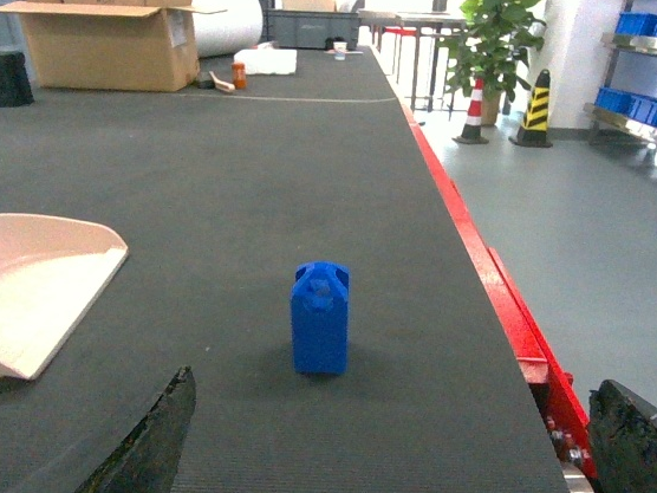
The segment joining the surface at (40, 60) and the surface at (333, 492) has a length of 65.3 in.
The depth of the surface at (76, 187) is 31.2 in.
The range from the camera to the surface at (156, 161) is 36.3 in.
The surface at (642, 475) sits 3.1 in from the camera.
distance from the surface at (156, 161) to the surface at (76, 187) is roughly 6.7 in
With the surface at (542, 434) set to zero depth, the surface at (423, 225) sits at 13.3 in.
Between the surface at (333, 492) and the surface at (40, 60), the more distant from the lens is the surface at (40, 60).
